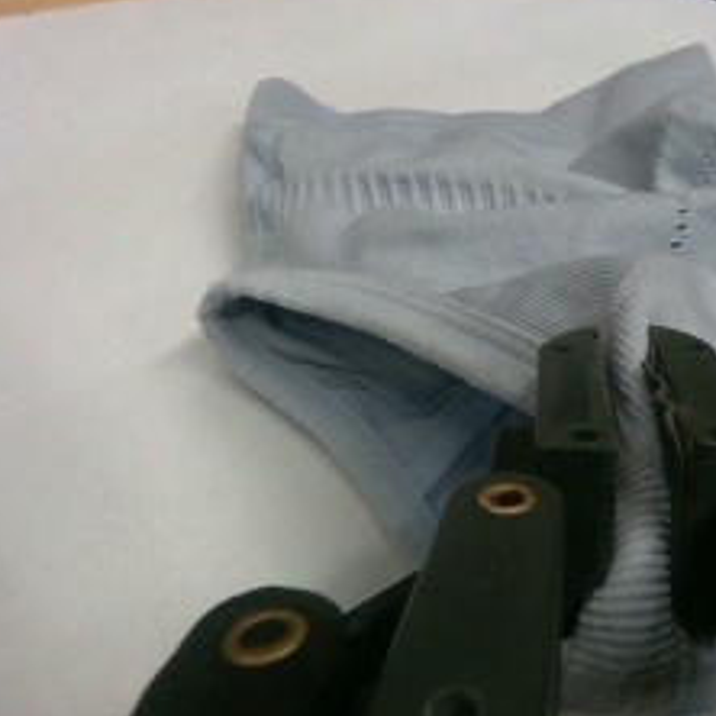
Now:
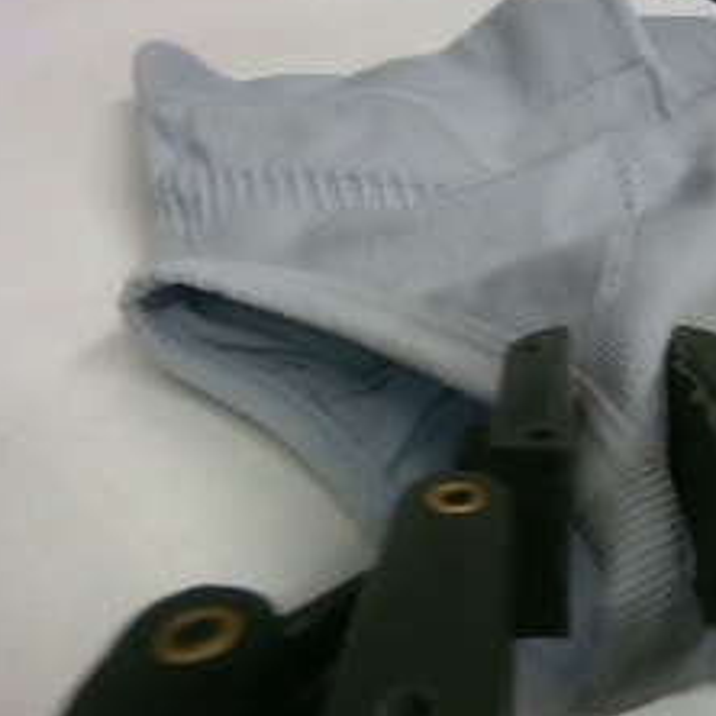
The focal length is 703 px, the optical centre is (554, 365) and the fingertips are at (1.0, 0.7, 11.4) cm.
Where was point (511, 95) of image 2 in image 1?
[593, 140]
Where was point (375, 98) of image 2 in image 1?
[466, 131]
